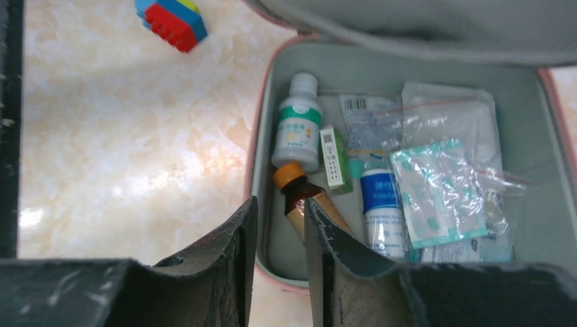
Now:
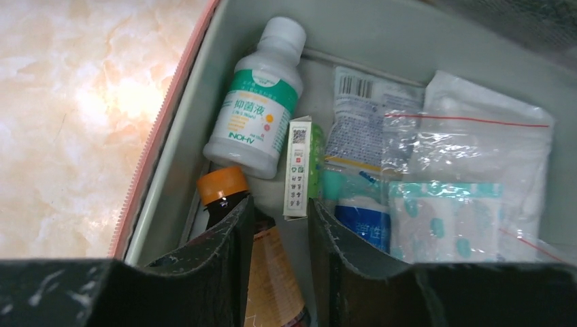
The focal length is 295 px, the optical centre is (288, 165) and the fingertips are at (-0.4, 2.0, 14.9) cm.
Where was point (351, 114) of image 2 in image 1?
[356, 121]
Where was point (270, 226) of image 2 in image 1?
[322, 193]
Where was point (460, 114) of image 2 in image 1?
[425, 103]
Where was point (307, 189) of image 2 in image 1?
[339, 168]
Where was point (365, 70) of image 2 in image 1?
[359, 93]
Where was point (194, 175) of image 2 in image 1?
[268, 176]
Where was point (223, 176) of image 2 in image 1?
[288, 169]
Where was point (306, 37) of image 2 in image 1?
[317, 81]
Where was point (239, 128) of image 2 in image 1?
[293, 139]
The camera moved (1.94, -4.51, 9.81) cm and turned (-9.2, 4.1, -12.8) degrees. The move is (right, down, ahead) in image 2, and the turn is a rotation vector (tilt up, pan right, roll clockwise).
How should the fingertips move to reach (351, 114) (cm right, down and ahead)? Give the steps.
Match in image 1: (356, 121)
Lens distortion: small
Corrected for the turn = (356, 121) rotated by (9.2, -4.1, 12.8) degrees = (350, 87)
Shift in y = 87 - 114 = -27 px
Pixels from centre = 87 - 165 = -78 px
Depth = (focal length · move down - pixels from centre · move ahead) / shift = (295 · (-4.51) - (-78) · 9.81) / (-27) = (-1330.45 - (-765.18)) / (-27) = -565.27 / (-27) = 20.9 cm
Right of the camera = (x - centre x) · depth / focal length = (351 - 288) · 20.9 / 295 = 4.5 cm
Down from the camera = (y - centre y) · depth / focal length = (114 - 165) · 20.9 / 295 = -3.6 cm
From the fingertips = (right, down, depth) - fingertips = (4.5, -3.6, 20.9) - (-0.4, 2.0, 14.9) = (4.9, -5.6, 6.0) cm
If I closed now, would that point be between the fingertips? no
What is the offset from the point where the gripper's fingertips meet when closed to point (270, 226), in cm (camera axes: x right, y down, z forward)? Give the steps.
Match in image 1: (322, 193)
Lens distortion: small
Corrected for the turn = (322, 193) rotated by (9.2, -4.1, 12.8) degrees = (299, 150)
Shift in y = 150 - 226 = -76 px
Pixels from centre = 150 - 165 = -15 px
Depth = (focal length · move down - pixels from centre · move ahead) / shift = (295 · (-4.51) - (-15) · 9.81) / (-76) = (-1330.45 - (-147.15)) / (-76) = -1183.3 / (-76) = 15.6 cm
Right of the camera = (x - centre x) · depth / focal length = (270 - 288) · 15.6 / 295 = -1.0 cm
Down from the camera = (y - centre y) · depth / focal length = (226 - 165) · 15.6 / 295 = 3.2 cm
From the fingertips = (right, down, depth) - fingertips = (-1.0, 3.2, 15.6) - (-0.4, 2.0, 14.9) = (-0.6, 1.2, 0.7) cm
If I closed now, would that point be between the fingertips? maybe
